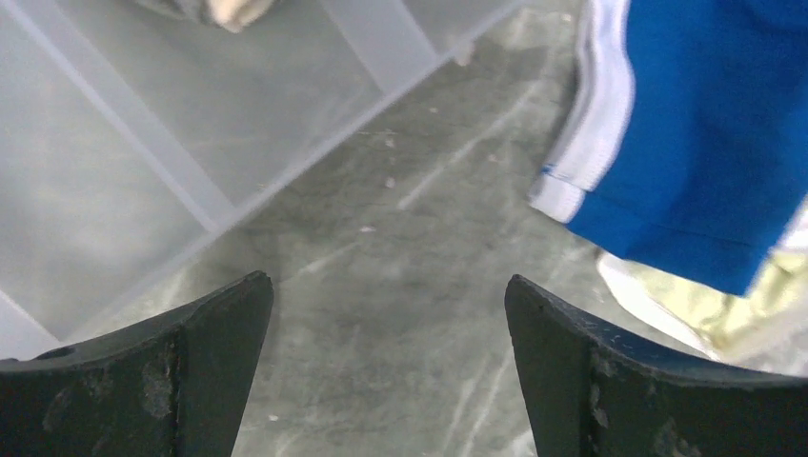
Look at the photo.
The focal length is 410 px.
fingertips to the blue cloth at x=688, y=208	12.7 cm
